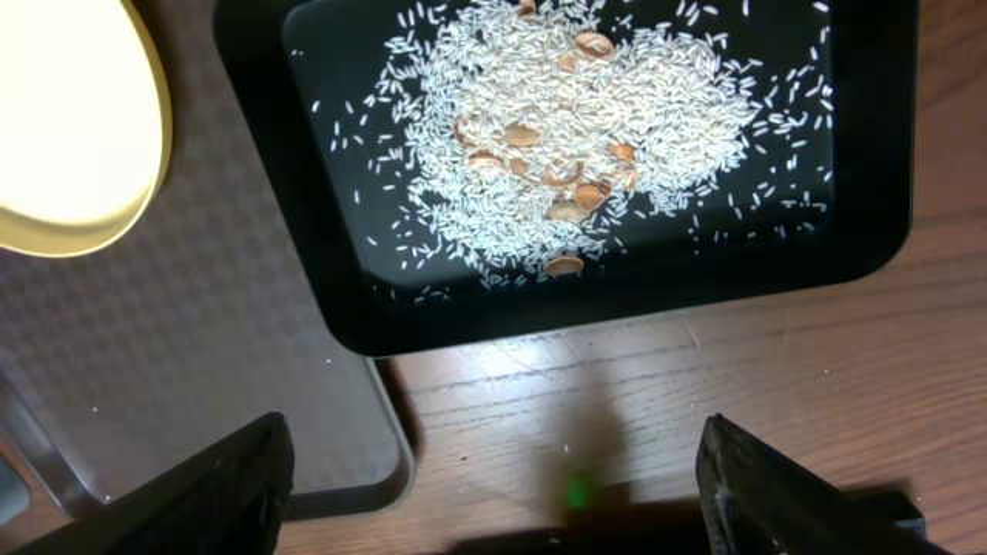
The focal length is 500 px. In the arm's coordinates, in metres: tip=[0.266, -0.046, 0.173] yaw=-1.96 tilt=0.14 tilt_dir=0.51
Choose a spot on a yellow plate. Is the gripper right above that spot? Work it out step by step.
Yellow plate: pixel (84, 87)
Spot straight below the gripper: (529, 226)
Offset right in the image ≈ -0.246 m
Offset up in the image ≈ 0.070 m
Image right, in the arm's axes = (cos(yaw), sin(yaw)) = (cos(-1.96), sin(-1.96)) = (-0.379, -0.925)
Image up, in the arm's axes = (-sin(yaw), cos(yaw)) = (0.925, -0.379)
Move = offset right × image right + offset up × image up = -0.246 × (-0.379, -0.925) + 0.070 × (0.925, -0.379) = (0.158, 0.201) m
Target = tip + move = (0.266, -0.046) + (0.158, 0.201) = (0.424, 0.155) m
Length of the move = √(0.158² + 0.201²) = 0.256 m
Lined up (within 0.02 m)? 0.256 ≥ 0.02, so no
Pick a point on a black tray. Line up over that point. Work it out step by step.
Black tray: pixel (663, 278)
Spot straight below the gripper: (529, 226)
Offset right in the image ≈ 0.071 m
Offset up in the image ≈ -0.024 m
Image right, in the arm's axes = (cos(yaw), sin(yaw)) = (cos(-1.96), sin(-1.96)) = (-0.379, -0.925)
Image up, in the arm's axes = (-sin(yaw), cos(yaw)) = (0.925, -0.379)
Move = offset right × image right + offset up × image up = 0.071 × (-0.379, -0.925) + (-0.024) × (0.925, -0.379) = (-0.049, -0.057) m
Target = tip + move = (0.266, -0.046) + (-0.049, -0.057) = (0.217, -0.103) m
Length of the move = √((-0.049)² + (-0.057)²) = 0.075 m
Lined up already (within 0.02 m)? 0.075 ≥ 0.02, so no
